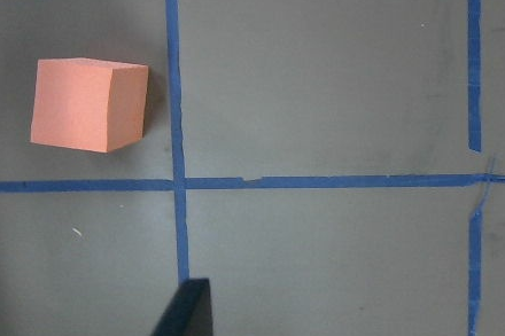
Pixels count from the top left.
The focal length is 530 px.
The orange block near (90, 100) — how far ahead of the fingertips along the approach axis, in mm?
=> 224 millimetres.
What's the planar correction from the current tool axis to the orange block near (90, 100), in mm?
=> Left by 187 millimetres, up by 31 millimetres.
